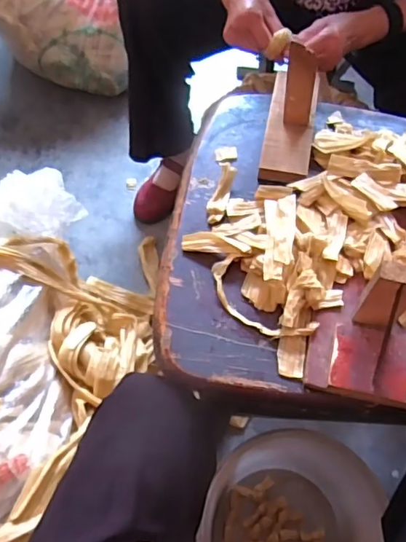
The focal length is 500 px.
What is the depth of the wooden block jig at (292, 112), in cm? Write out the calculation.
Edge pixels: (299, 42), (281, 182)
Physical size: about 17.0 cm
Size in pixels = sqrt((299 - 281)^2 + (182 - 42)^2) = 141 px
Distance from the camera = focal length * physical size / size in pixels = 500 * 17.0 / 141 = 60.3 cm
